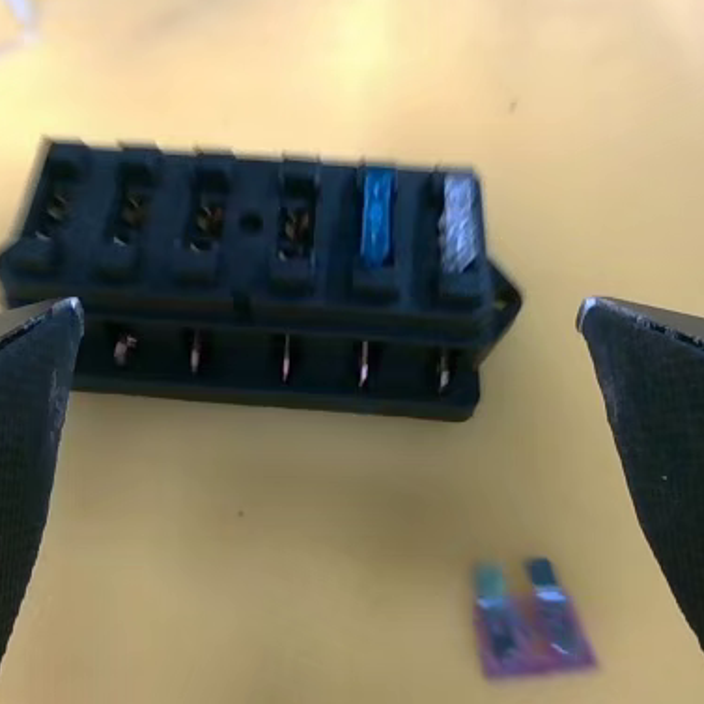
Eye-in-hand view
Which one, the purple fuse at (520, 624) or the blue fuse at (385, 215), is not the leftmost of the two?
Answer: the purple fuse
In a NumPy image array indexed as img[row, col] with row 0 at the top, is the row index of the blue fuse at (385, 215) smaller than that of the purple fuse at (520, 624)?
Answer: yes
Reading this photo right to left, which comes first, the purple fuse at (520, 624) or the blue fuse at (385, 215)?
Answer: the purple fuse
